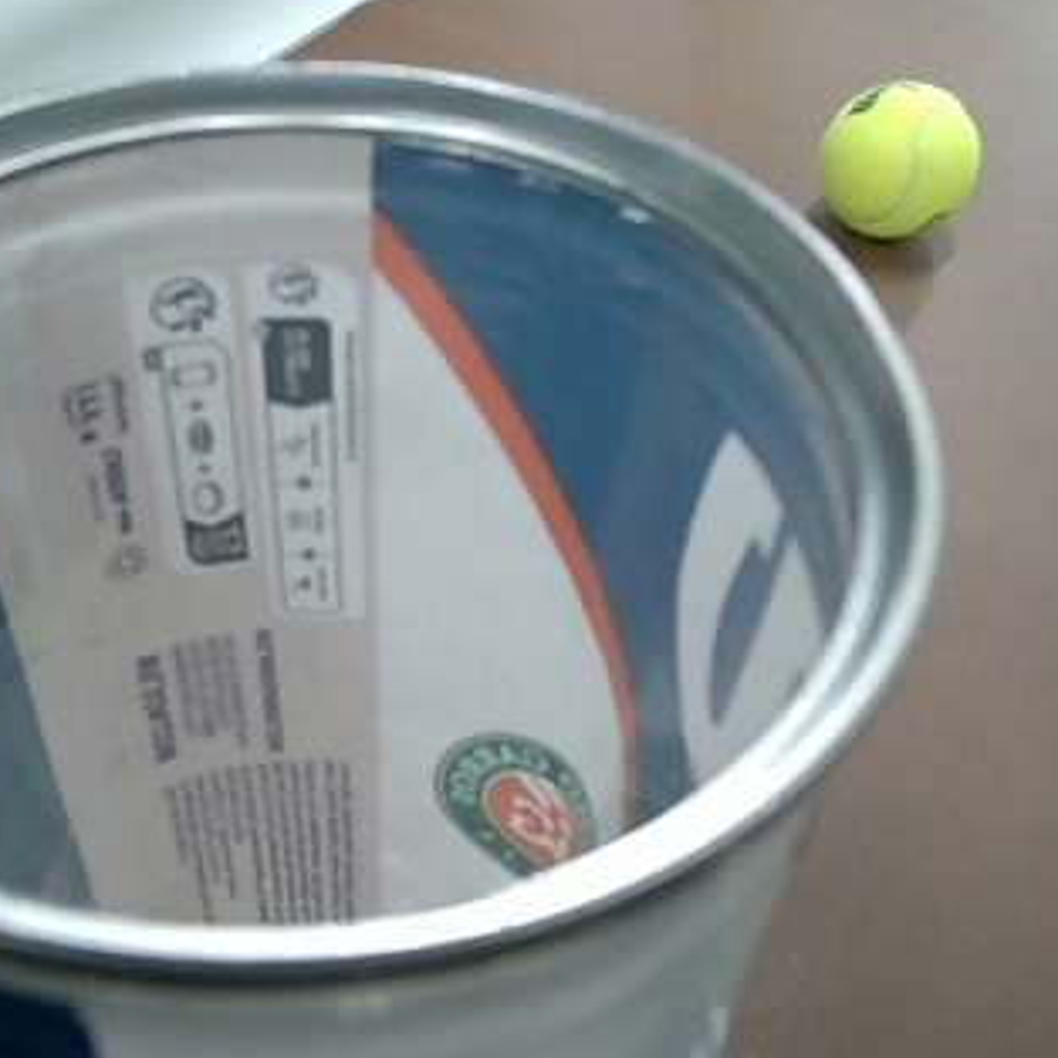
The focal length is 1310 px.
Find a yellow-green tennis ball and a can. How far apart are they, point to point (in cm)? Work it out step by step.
Yellow-green tennis ball: at (900, 147), depth ~ 54.5 cm
Can: at (251, 579), depth ~ 15.9 cm
Gap in the image plane ~ 28.2 cm
Depth gap = 54.5 - 15.9 = 38.6 cm
Total distance = sqrt(gap in the image plane**2 + depth gap**2) = sqrt(28.2**2 + 38.6**2) = 47.8 cm
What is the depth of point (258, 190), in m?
0.136
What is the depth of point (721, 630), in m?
0.131
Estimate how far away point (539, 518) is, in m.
0.147
